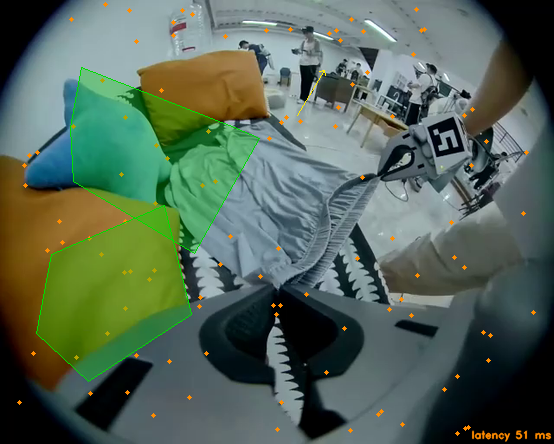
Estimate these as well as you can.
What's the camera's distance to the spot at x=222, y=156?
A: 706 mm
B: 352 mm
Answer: B
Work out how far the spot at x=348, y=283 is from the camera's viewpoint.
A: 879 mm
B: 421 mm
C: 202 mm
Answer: C
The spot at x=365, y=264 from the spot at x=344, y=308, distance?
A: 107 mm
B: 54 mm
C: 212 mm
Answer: C
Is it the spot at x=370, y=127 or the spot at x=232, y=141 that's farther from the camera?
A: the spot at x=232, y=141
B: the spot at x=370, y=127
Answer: B
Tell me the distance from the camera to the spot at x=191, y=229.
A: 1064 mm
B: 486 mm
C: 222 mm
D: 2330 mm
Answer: C
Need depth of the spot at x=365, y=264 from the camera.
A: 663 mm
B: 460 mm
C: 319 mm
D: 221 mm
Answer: D
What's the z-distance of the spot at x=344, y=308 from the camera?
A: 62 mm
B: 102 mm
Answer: A
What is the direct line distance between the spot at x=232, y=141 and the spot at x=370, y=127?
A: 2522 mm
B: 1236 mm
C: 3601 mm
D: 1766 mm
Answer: D
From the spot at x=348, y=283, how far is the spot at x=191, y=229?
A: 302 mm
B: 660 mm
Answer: A
